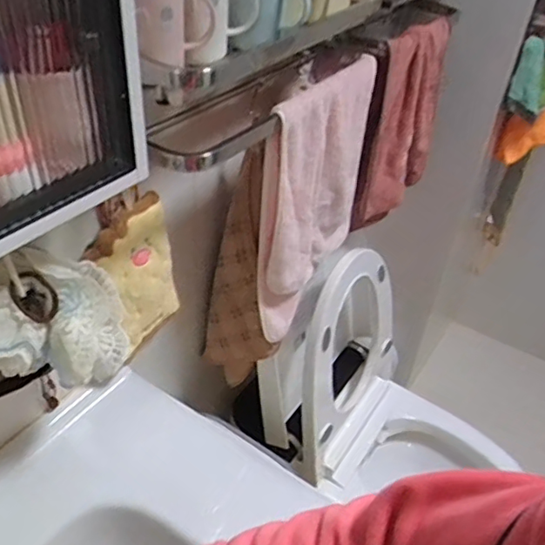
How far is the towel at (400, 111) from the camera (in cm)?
109.6
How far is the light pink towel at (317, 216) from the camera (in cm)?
91.1
